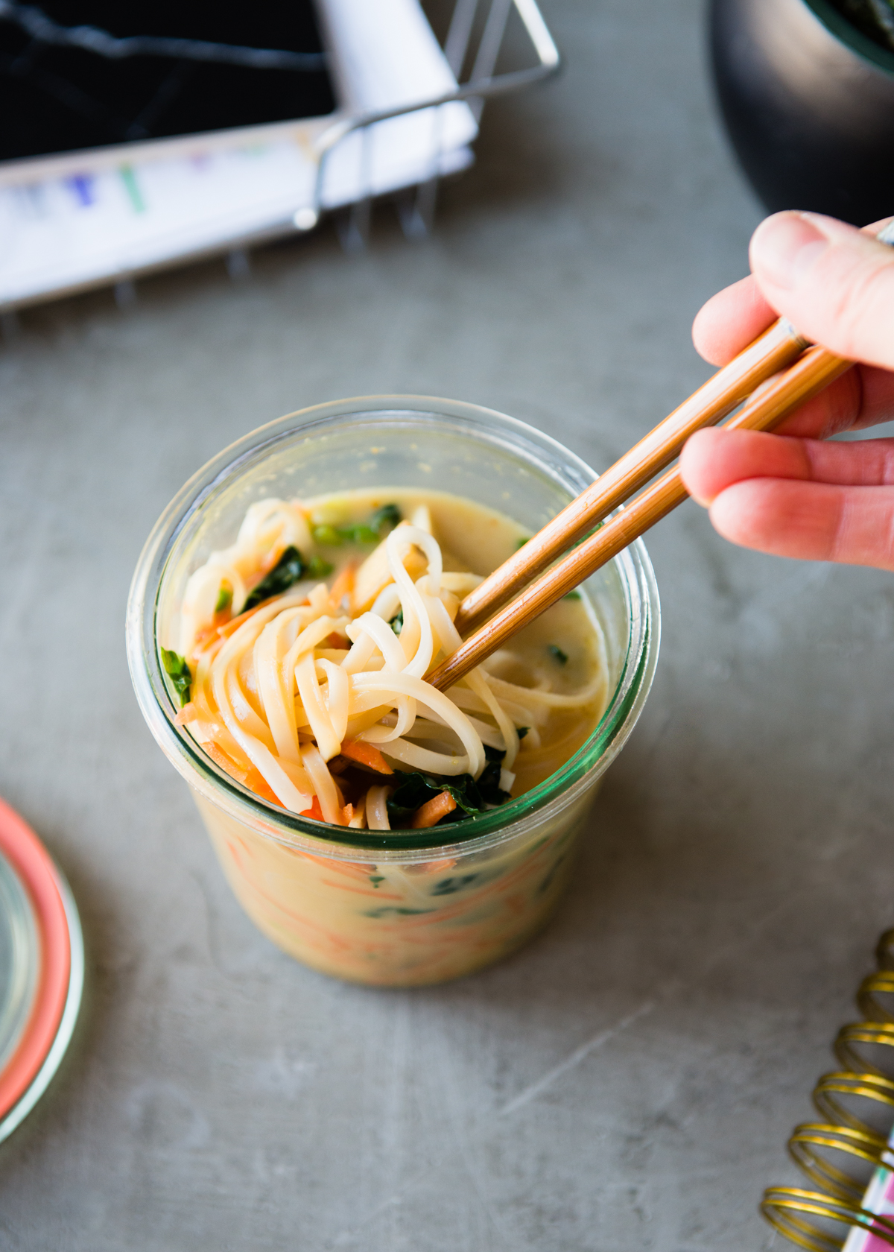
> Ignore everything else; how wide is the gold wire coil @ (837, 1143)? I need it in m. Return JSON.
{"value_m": 0.021}
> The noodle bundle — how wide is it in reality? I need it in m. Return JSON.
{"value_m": 0.066}
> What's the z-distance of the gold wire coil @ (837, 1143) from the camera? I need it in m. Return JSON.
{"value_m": 0.344}
